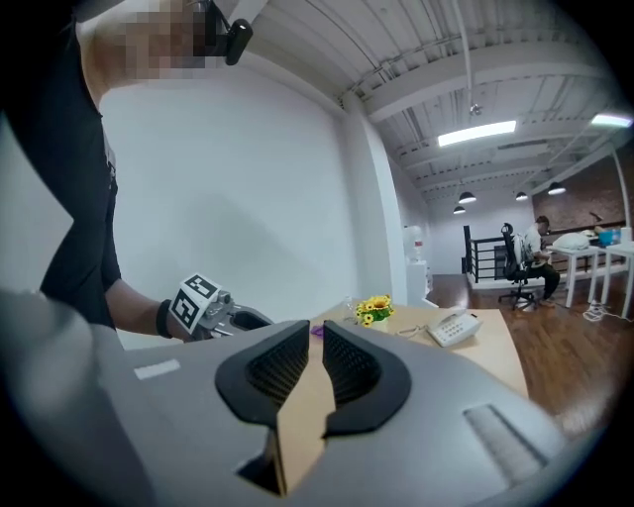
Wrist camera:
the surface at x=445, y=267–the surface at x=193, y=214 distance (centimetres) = 617.4
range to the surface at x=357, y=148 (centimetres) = 129.4
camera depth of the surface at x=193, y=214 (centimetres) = 51.6
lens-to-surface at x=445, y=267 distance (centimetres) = 420.2
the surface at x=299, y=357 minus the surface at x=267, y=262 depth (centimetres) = -64.9
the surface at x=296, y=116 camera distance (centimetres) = 94.2
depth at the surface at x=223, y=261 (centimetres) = 59.5
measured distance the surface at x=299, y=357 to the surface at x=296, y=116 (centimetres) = 142.5
